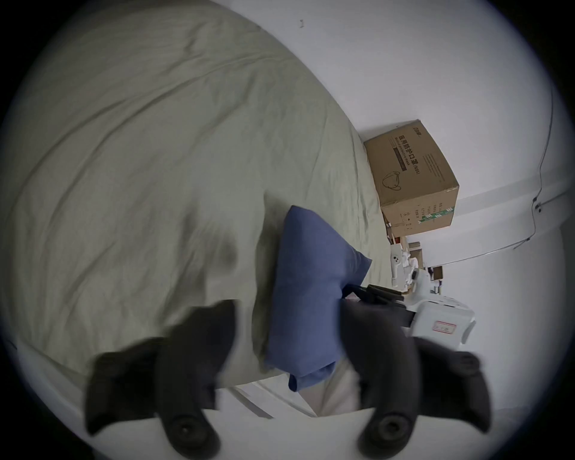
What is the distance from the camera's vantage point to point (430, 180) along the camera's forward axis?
689mm

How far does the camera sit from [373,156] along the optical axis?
1003 millimetres

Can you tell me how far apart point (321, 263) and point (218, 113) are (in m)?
0.214

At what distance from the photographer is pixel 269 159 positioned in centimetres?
22.0

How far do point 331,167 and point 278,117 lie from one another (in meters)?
0.181

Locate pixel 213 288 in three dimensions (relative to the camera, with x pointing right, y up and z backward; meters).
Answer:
(-0.061, -0.048, -0.128)

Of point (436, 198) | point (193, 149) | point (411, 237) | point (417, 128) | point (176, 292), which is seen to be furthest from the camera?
point (411, 237)

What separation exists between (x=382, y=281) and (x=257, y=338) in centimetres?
59.3

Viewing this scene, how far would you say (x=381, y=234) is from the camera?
70.6 centimetres

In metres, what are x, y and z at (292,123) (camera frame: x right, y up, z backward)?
(0.010, 0.214, -0.298)

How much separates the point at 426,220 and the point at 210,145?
4.130ft

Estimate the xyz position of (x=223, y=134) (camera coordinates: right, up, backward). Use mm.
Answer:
(-74, 111, -168)

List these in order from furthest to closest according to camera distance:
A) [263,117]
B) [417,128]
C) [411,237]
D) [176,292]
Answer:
[411,237] > [417,128] > [263,117] > [176,292]

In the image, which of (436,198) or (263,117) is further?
(436,198)

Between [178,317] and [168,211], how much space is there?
82 millimetres

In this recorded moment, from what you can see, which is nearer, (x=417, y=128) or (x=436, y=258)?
(x=417, y=128)

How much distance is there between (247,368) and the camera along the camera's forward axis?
0.420ft

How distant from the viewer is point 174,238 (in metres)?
0.113

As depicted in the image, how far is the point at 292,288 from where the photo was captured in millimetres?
158

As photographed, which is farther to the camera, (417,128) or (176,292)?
(417,128)

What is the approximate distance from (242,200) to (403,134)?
4.180 feet

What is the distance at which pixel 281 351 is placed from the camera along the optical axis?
0.133 m

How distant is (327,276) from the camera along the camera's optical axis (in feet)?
0.566
